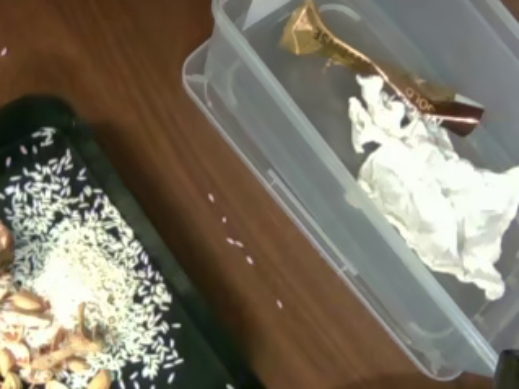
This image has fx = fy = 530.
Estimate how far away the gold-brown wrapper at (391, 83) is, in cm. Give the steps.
Actual size ~ 17.2 cm
Opposite edges: (290, 18), (469, 133)
Size in the image = sqrt((469 - 290)**2 + (133 - 18)**2) = 213 px
Distance from the camera = focal length * actual size / size in the image = 530 * 17.2 / 213 = 42.8 cm
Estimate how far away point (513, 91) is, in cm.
40.5
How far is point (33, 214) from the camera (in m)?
0.363
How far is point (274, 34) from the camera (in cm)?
43.2
